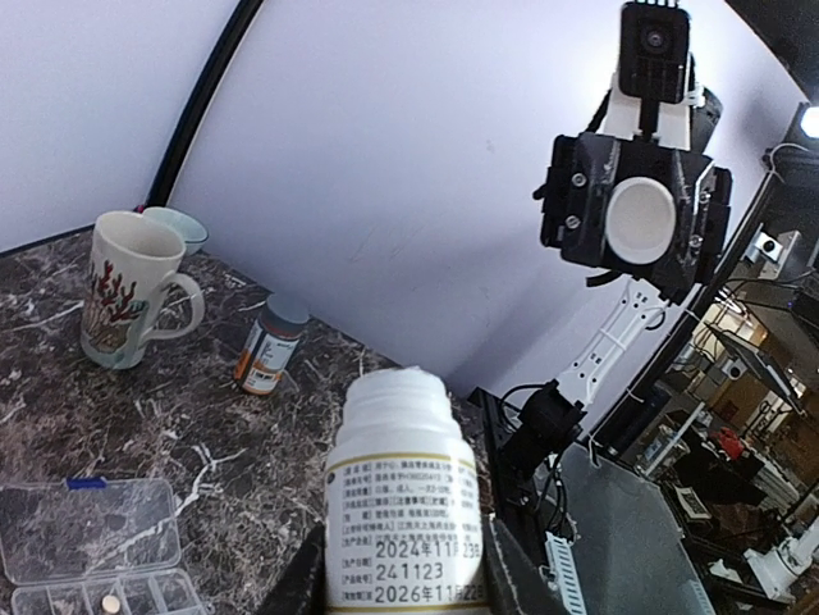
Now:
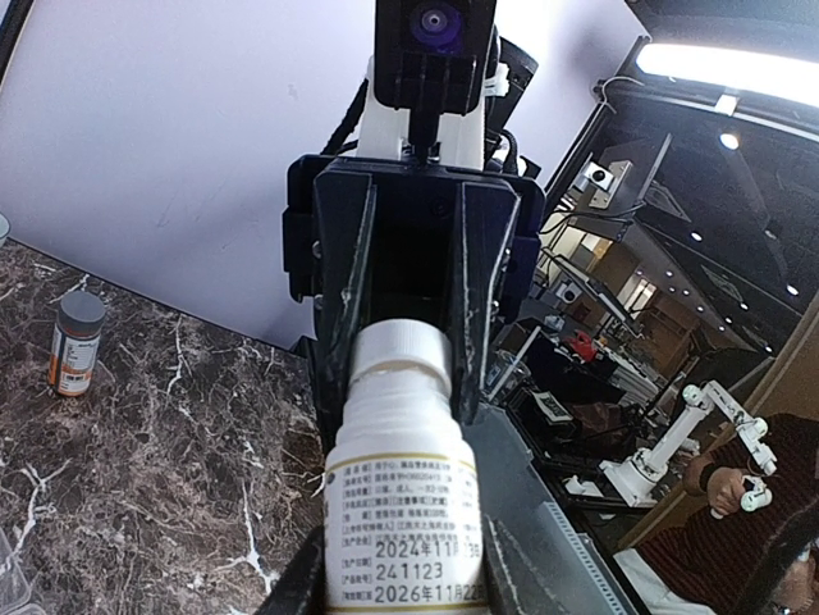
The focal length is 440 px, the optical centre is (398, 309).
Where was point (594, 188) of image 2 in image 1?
[764, 260]
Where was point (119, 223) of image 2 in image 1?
[312, 253]
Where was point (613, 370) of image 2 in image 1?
[757, 471]
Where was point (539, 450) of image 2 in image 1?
[688, 531]
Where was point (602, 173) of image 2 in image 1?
[771, 243]
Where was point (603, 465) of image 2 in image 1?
[747, 554]
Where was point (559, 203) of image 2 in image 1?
[732, 273]
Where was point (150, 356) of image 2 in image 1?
[334, 377]
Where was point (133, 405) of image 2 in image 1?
[315, 416]
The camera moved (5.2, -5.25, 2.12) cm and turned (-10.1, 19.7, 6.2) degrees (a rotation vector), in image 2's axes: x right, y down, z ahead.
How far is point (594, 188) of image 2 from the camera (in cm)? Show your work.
In image 1: (764, 260)
Lens distortion: too large to triangulate
Depth: about 81.8 cm
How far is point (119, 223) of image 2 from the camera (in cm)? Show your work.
In image 1: (312, 253)
Lens distortion: too large to triangulate
Depth: about 62.6 cm
